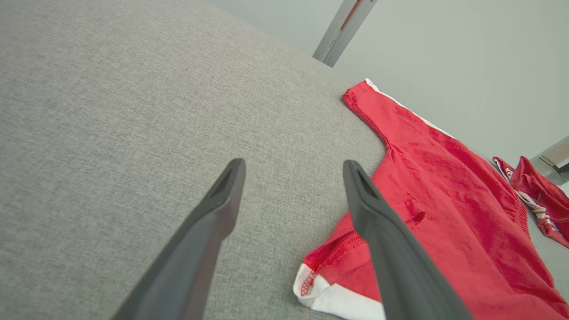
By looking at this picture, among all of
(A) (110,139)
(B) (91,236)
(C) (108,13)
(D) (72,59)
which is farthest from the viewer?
(C) (108,13)

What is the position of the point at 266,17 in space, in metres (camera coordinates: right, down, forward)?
(-0.051, -0.407, 0.659)

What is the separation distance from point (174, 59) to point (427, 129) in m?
0.386

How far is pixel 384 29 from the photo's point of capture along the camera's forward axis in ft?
2.161

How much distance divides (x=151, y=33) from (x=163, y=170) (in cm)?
17.4

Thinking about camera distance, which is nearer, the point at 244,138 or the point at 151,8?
the point at 244,138

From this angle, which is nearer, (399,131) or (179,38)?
(179,38)

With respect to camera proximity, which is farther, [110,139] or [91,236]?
[110,139]

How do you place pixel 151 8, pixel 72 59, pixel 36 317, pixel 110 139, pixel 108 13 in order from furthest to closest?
pixel 151 8 > pixel 108 13 > pixel 72 59 > pixel 110 139 > pixel 36 317

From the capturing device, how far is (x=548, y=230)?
1.225ft

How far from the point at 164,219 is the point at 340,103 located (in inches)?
10.33

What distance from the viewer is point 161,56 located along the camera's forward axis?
0.733 ft

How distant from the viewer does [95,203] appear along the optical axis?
0.132m

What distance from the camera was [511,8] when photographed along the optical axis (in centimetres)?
58.9

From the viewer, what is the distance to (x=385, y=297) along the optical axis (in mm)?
68

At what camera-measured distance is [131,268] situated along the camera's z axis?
0.125 meters

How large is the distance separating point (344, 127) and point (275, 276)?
191 millimetres

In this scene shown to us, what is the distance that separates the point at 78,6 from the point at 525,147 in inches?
54.27

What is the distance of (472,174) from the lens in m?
0.289

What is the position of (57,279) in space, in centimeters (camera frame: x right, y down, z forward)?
(-11.0, 5.8, 11.0)

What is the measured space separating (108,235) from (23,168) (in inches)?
2.44

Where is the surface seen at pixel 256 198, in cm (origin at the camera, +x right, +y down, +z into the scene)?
(-2.1, 2.9, 17.7)

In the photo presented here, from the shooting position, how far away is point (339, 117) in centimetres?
29.5
